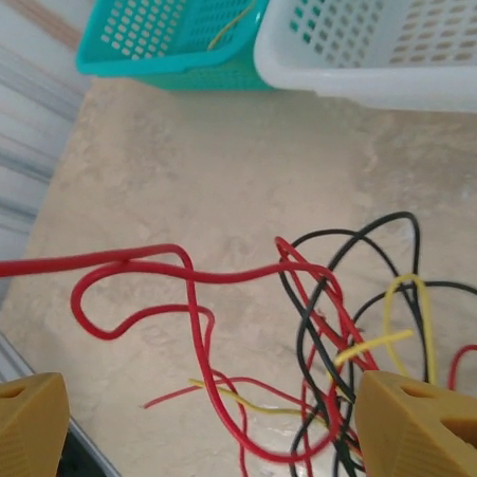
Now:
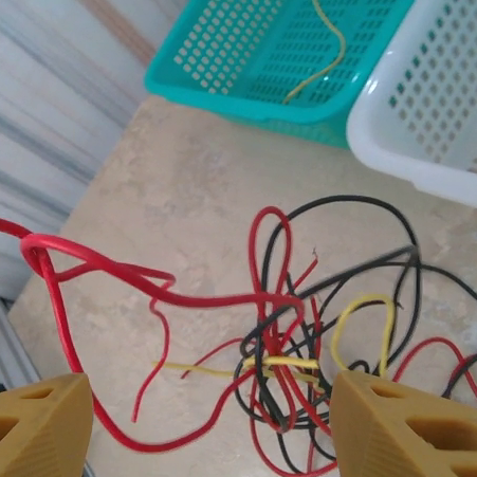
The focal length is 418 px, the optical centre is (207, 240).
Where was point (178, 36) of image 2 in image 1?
[100, 14]
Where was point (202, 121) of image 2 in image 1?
[143, 96]
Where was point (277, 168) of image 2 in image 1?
[217, 123]
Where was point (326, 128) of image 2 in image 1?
[244, 68]
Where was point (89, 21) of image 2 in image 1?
[19, 22]
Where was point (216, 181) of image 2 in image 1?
[164, 149]
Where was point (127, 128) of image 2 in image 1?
[76, 120]
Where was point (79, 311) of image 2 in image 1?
[60, 301]
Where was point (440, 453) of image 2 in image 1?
on the gripper
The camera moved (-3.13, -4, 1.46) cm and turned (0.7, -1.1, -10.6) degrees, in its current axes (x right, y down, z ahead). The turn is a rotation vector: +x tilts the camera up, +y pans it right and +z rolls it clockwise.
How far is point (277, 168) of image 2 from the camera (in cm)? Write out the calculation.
In image 1: (217, 123)
Lens distortion: small
Without the rotation = (217, 123) rotated by (-0.7, 1.1, 10.6) degrees = (246, 133)
Parallax in y = 133 − 168 = -35 px
Pixels from centre = 133 − 240 = -107 px
Depth = (focal length × move down − pixels from centre × move ahead) / parallax = (418 × (-4) − (-107) × 1.46) / (-35) = (-1672 − (-156.22)) / (-35) = -1515.78 / (-35) = 43.3 cm
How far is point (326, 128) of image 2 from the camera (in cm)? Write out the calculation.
In image 1: (244, 68)
Lens distortion: small
Without the rotation = (244, 68) rotated by (-0.7, 1.1, 10.6) degrees = (282, 84)
Parallax in x = 282 − 326 = -44 px
Pixels from centre = 282 − 207 = 75 px
Depth = (focal length × move right − pixels from centre × move ahead) / parallax = (418 × (-3.13) − 75 × 1.46) / (-44) = (-1308.34 − 109.5) / (-44) = -1417.84 / (-44) = 32.2 cm
